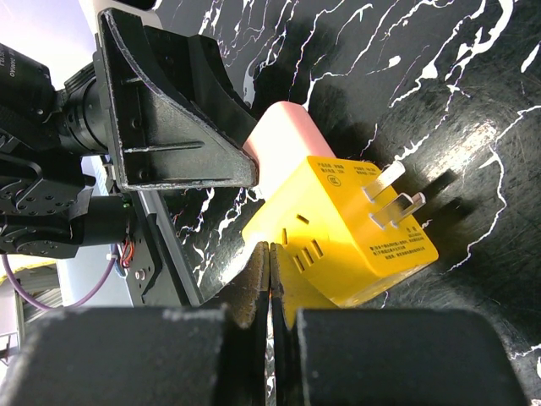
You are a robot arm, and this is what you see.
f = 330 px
Q: Could you estimate how far the yellow socket seen at column 338, row 233 is from the camera? No need to be exact.
A: Its depth is about 12 centimeters.
Q: the depth at pixel column 81, row 18? No need to be exact.
A: Approximately 49 centimeters.
Q: From this vantage point, how far off is pixel column 185, row 233? No need to be exact.
A: About 34 centimeters.
Q: Assess if pixel column 381, row 330 is at a larger distance from the camera than pixel column 286, row 157. Reply YES or NO.
A: NO
Q: Which one is more in the foreground, pixel column 396, row 94 or pixel column 527, row 307?
A: I'd say pixel column 527, row 307.
Q: Judging from the image, how far is pixel column 81, row 18 from the yellow socket seen at column 338, row 233? No need to be exact.
A: Roughly 56 centimeters in a straight line.
Q: How far from pixel column 286, row 157 is pixel column 381, row 330? No need to be exact.
A: roughly 14 centimeters
Q: I want to know how far pixel column 185, row 233 is from pixel column 35, row 347. No need to be exact.
A: The distance is about 32 centimeters.
